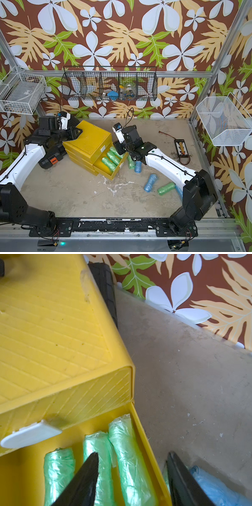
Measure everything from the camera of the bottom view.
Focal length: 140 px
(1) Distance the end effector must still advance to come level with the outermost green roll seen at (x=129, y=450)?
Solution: 6.1 cm
